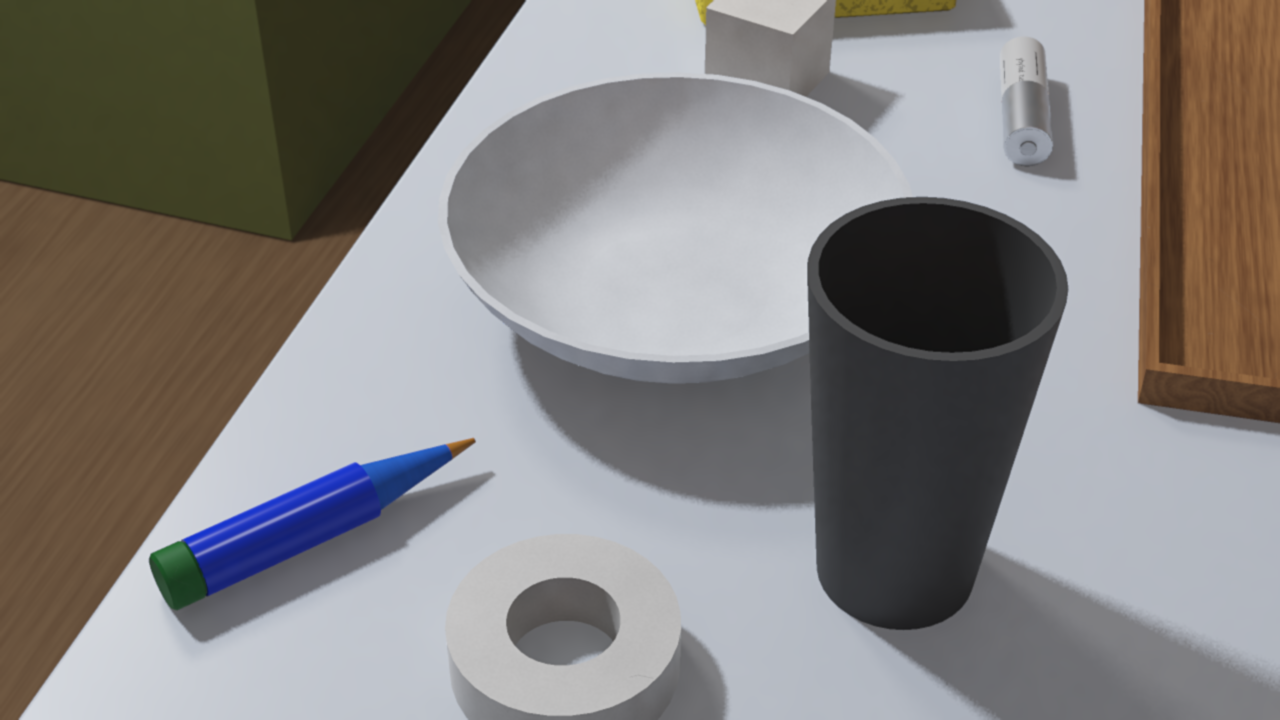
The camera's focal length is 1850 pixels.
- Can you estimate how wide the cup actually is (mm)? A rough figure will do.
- roughly 59 mm
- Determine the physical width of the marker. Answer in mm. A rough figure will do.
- roughly 18 mm
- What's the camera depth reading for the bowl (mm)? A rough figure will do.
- roughly 675 mm
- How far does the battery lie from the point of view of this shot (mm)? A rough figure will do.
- roughly 708 mm
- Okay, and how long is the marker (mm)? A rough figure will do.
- roughly 107 mm
